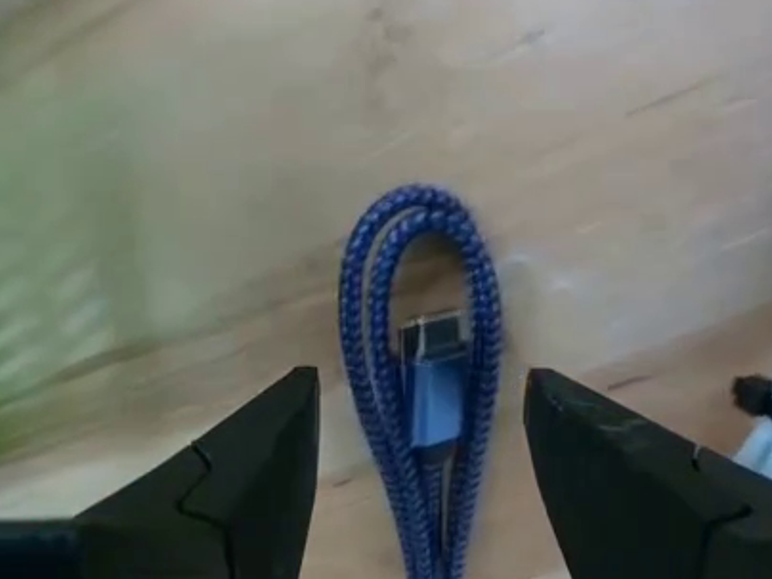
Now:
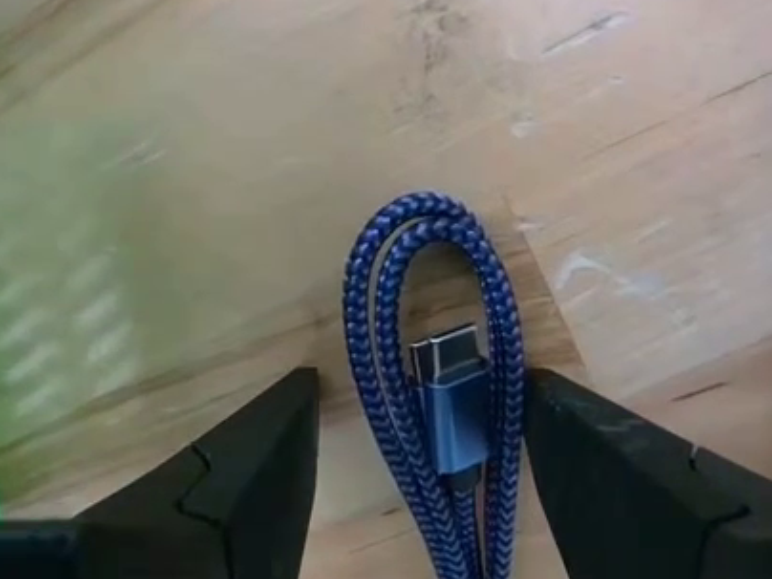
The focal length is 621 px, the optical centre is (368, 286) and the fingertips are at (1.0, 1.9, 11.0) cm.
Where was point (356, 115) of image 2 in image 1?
[311, 113]
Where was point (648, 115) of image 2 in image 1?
[581, 123]
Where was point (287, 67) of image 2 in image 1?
[249, 67]
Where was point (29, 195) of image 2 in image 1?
[11, 176]
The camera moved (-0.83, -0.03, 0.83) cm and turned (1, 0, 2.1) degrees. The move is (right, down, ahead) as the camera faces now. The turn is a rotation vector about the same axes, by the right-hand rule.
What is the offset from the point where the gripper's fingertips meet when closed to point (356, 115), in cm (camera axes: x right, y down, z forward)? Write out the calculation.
Same point in image 1: (311, 113)
Lens distortion: small
With the camera's turn undone = (311, 113) rotated by (-1, 0, -2.1) degrees = (305, 127)
Shift in x = 305 − 356 = -51 px
Pixels from centre = 305 − 368 = -63 px
Depth = (focal length × move right − pixels from centre × move ahead) ÷ shift = (621 × (-0.83) − (-63) × 0.83) ÷ (-51) = (-515.43 − (-52.29)) ÷ (-51) = -463.14 ÷ (-51) = 9.1 cm
Right of the camera = (x − centre x) × depth ÷ focal length = (356 − 368) × 9.1 ÷ 621 = -0.2 cm
Down from the camera = (y − centre y) × depth ÷ focal length = (115 − 286) × 9.1 ÷ 621 = -2.5 cm
From the fingertips = (right, down, depth) − fingertips = (-0.2, -2.5, 9.1) − (1.0, 1.9, 11.0) = (-1.2, -4.4, -1.9) cm
Would the fingertips close on that exact spot? no
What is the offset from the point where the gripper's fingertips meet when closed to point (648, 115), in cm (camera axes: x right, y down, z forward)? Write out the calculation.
Same point in image 1: (581, 123)
Lens distortion: small
With the camera's turn undone = (581, 123) rotated by (-1, 0, -2.1) degrees = (574, 127)
Shift in x = 574 − 648 = -74 px
Pixels from centre = 574 − 368 = 206 px
Depth = (focal length × move right − pixels from centre × move ahead) ÷ shift = (621 × (-0.83) − 206 × 0.83) ÷ (-74) = (-515.43 − 170.98) ÷ (-74) = -686.41 ÷ (-74) = 9.3 cm
Right of the camera = (x − centre x) × depth ÷ focal length = (648 − 368) × 9.3 ÷ 621 = 4.2 cm
Down from the camera = (y − centre y) × depth ÷ focal length = (115 − 286) × 9.3 ÷ 621 = -2.6 cm
From the fingertips = (right, down, depth) − fingertips = (4.2, -2.6, 9.3) − (1.0, 1.9, 11.0) = (3.2, -4.5, -1.7) cm
Would the fingertips close on that exact spot? no
